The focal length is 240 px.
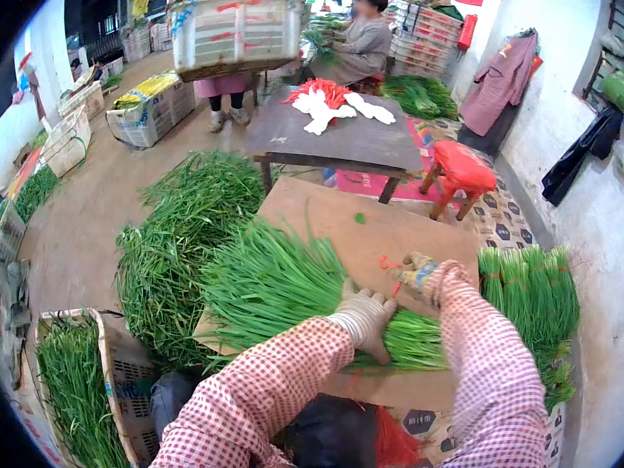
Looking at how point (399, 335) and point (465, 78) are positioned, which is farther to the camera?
point (465, 78)

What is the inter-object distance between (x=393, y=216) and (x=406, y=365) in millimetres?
366

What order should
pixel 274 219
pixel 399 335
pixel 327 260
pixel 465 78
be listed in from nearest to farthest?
1. pixel 399 335
2. pixel 327 260
3. pixel 274 219
4. pixel 465 78

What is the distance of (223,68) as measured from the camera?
0.977 m

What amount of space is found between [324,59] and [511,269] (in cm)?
162.7

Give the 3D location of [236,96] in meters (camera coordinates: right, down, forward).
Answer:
(-0.564, -0.977, 1.453)

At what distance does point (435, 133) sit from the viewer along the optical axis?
64.31 inches

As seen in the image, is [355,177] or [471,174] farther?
[355,177]

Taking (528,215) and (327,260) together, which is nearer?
(327,260)

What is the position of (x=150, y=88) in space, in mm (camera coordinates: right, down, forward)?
(-1166, -998, 1158)

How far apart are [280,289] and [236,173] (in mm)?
930

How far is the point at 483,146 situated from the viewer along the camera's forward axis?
4.905ft

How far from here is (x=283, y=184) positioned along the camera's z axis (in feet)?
2.102

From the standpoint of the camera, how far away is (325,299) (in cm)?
43.2

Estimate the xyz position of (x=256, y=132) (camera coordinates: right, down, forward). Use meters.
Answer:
(-0.201, -0.355, 0.777)

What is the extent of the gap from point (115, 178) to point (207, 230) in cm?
120.3

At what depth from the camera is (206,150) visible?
1346 millimetres

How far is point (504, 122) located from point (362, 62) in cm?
117.7

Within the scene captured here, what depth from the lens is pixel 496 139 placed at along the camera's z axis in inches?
52.87

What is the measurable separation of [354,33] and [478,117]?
1.156 m

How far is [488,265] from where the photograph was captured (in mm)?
749

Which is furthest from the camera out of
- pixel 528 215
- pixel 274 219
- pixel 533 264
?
pixel 528 215

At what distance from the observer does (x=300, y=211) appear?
59.4cm
